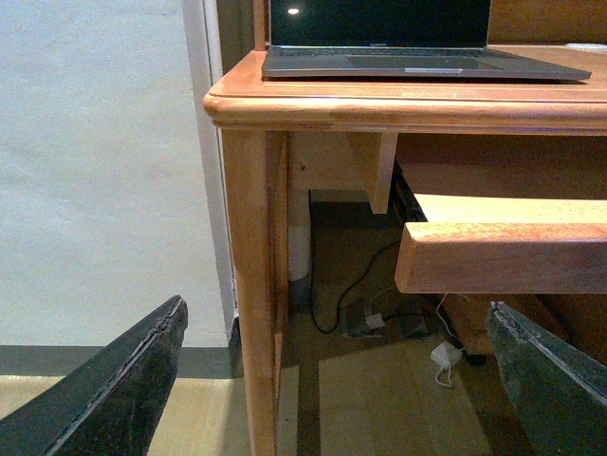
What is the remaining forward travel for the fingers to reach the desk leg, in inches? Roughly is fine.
9 inches.
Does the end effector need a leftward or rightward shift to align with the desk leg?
Left.
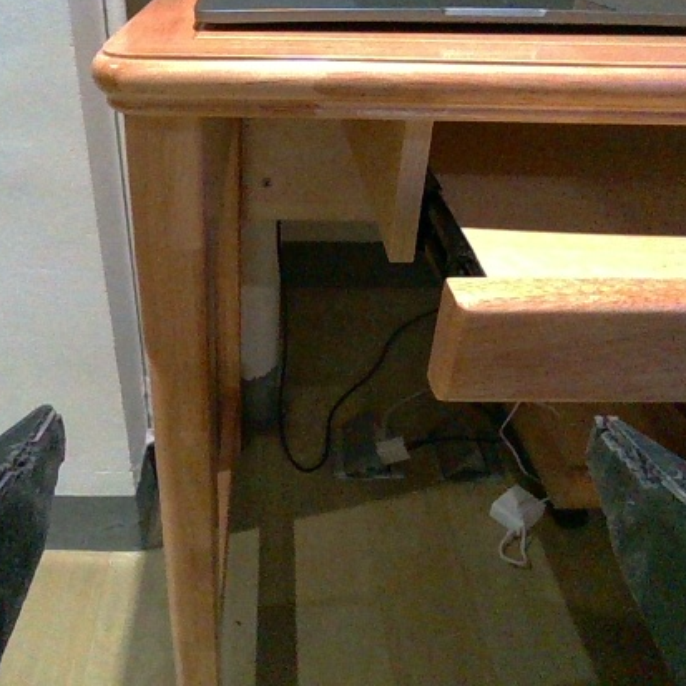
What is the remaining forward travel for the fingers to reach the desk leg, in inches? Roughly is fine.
9 inches.
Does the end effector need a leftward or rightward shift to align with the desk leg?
Left.
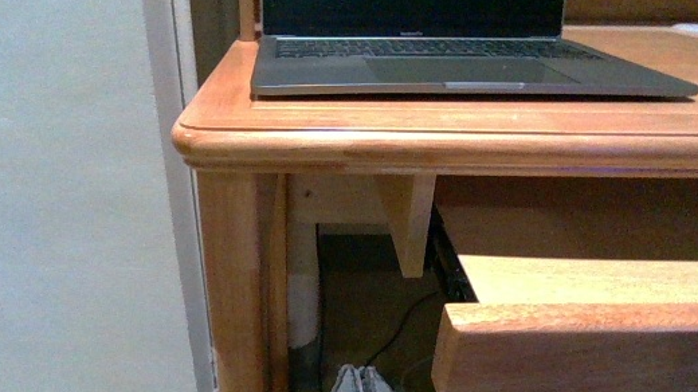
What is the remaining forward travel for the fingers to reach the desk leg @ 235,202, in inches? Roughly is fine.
9 inches.
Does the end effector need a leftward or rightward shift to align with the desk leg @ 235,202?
Left.
